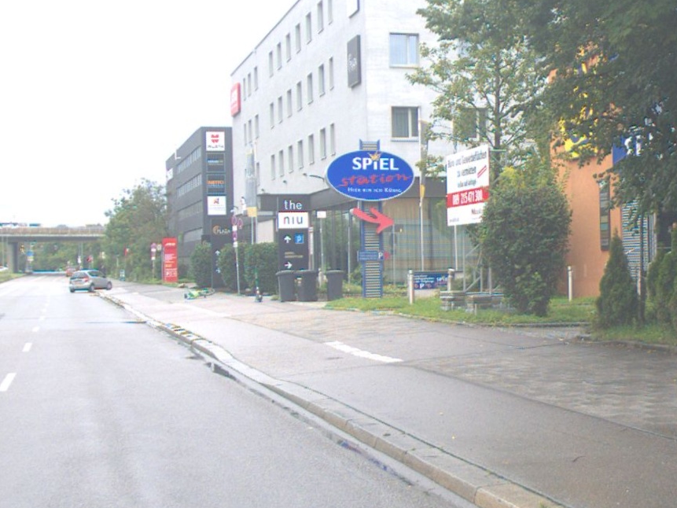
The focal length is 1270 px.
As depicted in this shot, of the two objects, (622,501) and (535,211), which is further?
(535,211)

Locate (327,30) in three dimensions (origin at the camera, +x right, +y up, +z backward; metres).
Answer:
(-0.53, 10.75, -64.53)

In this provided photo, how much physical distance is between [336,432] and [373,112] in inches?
1761

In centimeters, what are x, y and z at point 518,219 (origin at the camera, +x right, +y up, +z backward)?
(349, 63, -2444)

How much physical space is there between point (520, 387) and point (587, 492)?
601cm

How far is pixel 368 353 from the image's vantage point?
2053 centimetres

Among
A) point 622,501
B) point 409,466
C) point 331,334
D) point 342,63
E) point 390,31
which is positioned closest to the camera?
point 622,501

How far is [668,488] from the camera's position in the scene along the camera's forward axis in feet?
25.3

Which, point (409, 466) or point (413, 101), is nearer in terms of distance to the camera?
point (409, 466)

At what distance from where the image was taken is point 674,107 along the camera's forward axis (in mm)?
17140

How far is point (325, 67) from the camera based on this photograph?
6511 centimetres

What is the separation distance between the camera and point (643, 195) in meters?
18.7

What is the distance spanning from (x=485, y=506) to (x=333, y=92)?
56.1 meters

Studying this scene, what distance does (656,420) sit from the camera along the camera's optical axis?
10.6 metres

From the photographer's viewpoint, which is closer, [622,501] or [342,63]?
[622,501]

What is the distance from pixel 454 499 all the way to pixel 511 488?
0.51 m

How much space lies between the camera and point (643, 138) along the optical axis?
63.2ft

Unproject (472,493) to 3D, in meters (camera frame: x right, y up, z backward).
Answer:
(0.90, -1.55, -8.55)

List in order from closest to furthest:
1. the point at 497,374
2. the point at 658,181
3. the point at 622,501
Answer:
the point at 622,501
the point at 497,374
the point at 658,181

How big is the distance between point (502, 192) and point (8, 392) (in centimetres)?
1121

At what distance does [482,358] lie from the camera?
1746 cm

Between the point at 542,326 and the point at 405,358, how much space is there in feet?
17.0

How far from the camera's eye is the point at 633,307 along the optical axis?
18.3 metres
